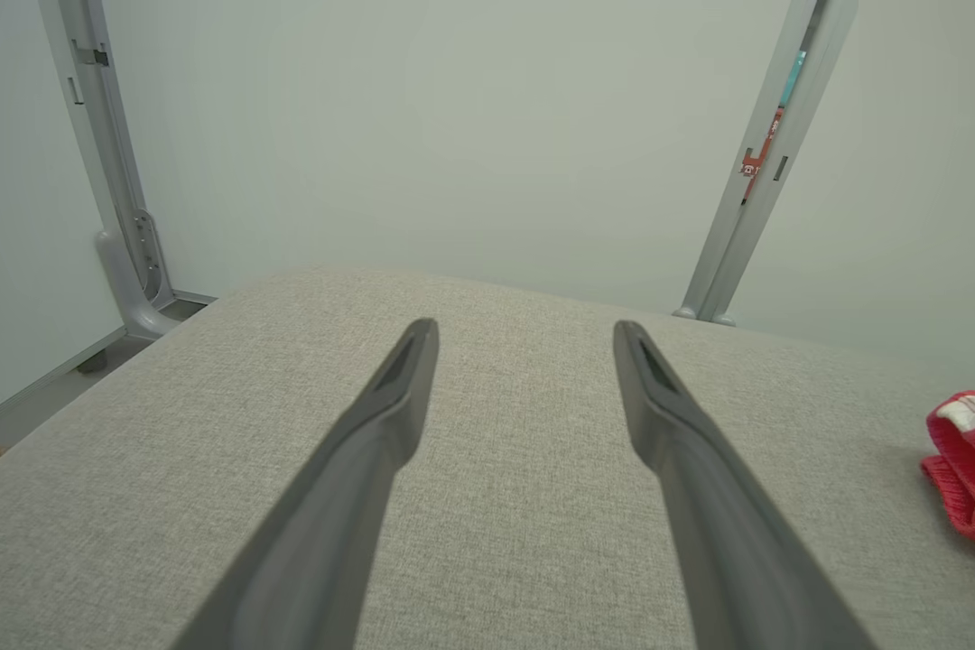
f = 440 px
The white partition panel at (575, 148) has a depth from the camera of 0.643 m.
